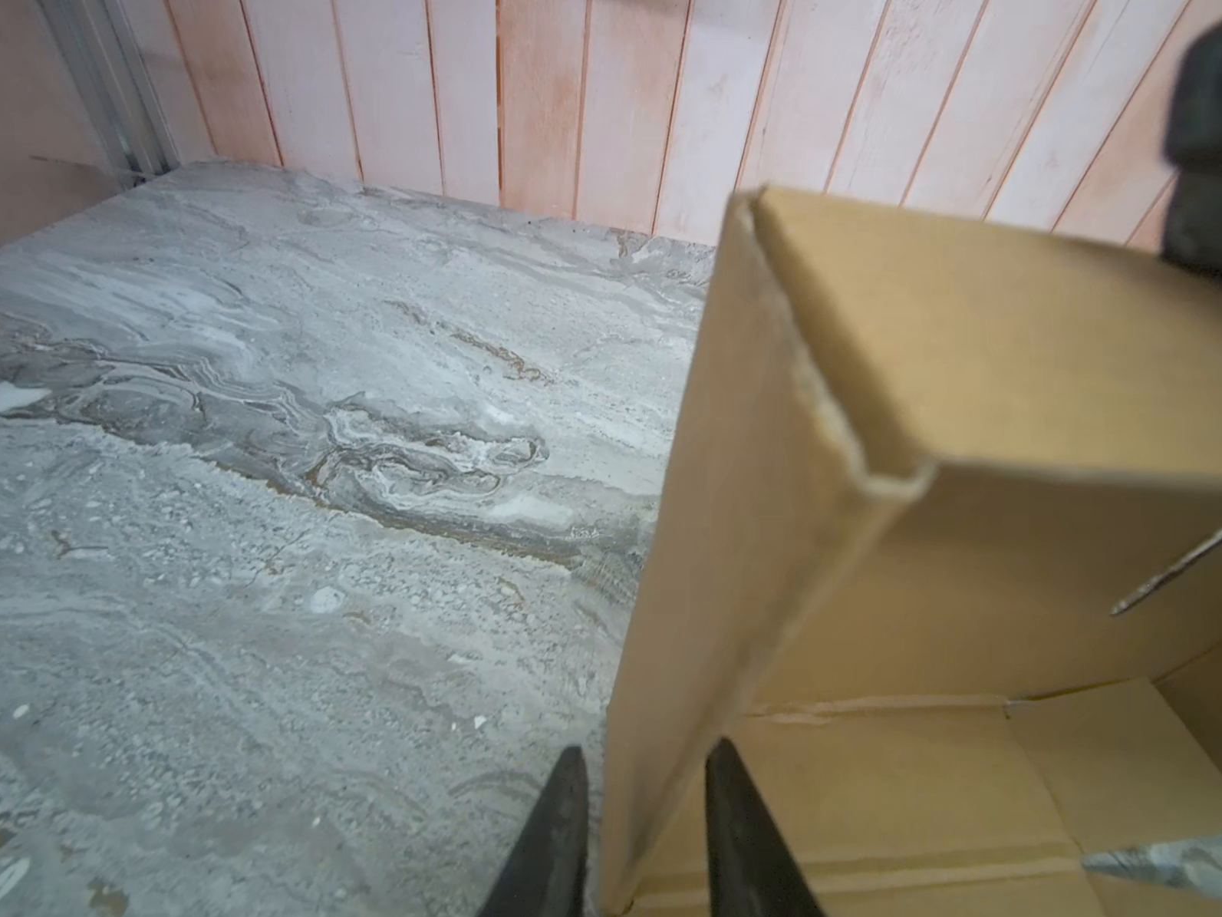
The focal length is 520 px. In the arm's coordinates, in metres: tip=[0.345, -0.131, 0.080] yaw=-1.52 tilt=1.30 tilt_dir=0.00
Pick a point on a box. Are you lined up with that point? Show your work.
Box: pixel (1041, 388)
Spot straight below the gripper: (619, 827)
Gap right in the image ≈ 0.024 m
Gap up in the image ≈ 0.004 m
Image right, in the arm's axes = (cos(yaw), sin(yaw)) = (cos(-1.52), sin(-1.52)) = (0.051, -0.999)
Image up, in the arm's axes = (-sin(yaw), cos(yaw)) = (0.999, 0.051)
Move = gap right * image right + gap up * image up = 0.024 * (0.051, -0.999) + 0.004 * (0.999, 0.051) = (0.005, -0.024) m
Goal = tip + move = (0.345, -0.131) + (0.005, -0.024) = (0.350, -0.155) m
Length of the move = sqrt(0.005^2 + (-0.024)^2) = 0.025 m
Lined up (within 0.02 m)? 0.025 >= 0.02, so no
